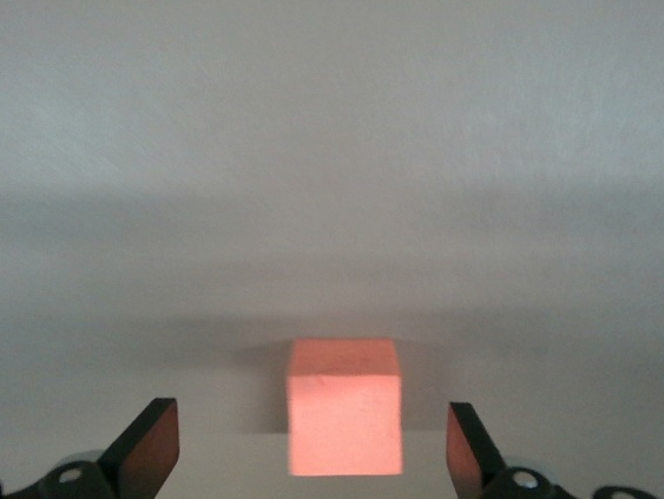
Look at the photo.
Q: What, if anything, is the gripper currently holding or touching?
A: The gripper is not holding or touching anything.
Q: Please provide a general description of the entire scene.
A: A single reddish-pink block rests on a plain, smooth grey surface. Two dark gripper fingers with reddish inner faces enter from the lower left and lower right, one on either side of the block. Soft shadows and faint bands of light appear across the surface.
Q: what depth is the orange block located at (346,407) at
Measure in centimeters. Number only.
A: 23.8
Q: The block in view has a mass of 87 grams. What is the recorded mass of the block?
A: The recorded mass of the block is 87 grams.
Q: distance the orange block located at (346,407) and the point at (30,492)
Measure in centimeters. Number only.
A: 15.5
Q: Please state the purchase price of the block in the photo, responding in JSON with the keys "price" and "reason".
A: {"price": null, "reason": "The purchase price of the block cannot be determined from the photo."}
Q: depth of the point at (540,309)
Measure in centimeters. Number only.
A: 28.7
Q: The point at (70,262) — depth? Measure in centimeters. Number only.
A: 28.7
